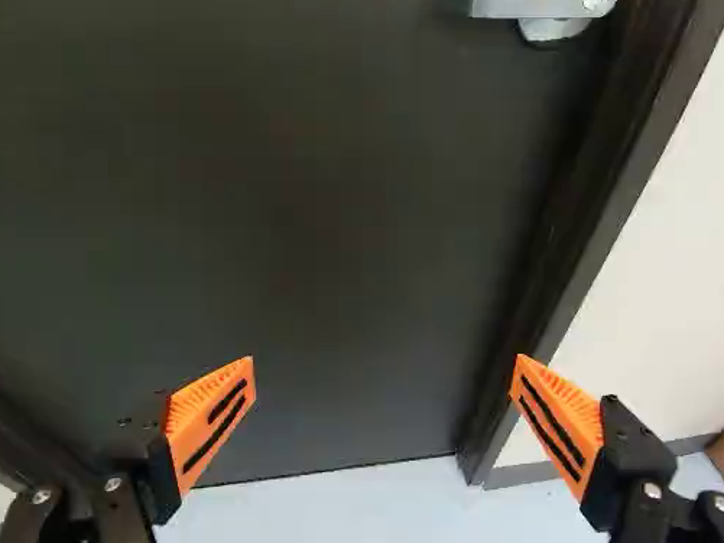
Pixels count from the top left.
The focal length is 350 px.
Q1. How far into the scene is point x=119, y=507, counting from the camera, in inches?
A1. 3.8

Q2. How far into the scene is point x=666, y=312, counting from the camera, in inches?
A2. 20.6

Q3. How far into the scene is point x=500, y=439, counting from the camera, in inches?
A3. 27.6

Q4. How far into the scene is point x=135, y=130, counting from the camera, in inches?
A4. 15.0

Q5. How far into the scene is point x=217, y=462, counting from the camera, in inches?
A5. 32.5

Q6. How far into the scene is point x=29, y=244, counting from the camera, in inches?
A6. 18.0

